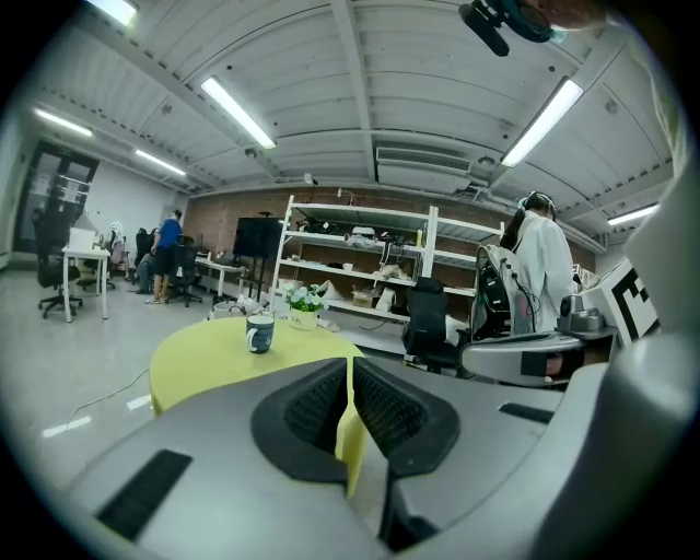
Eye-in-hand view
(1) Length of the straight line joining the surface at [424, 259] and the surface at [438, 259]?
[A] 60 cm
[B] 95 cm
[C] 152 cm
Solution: A
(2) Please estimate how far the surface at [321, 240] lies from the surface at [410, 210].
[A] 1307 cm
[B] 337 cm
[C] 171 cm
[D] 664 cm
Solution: C
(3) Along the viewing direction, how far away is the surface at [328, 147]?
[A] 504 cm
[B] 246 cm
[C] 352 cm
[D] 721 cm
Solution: B
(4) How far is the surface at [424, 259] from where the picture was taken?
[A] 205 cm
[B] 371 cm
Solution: A
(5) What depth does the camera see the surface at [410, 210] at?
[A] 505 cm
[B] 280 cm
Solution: B
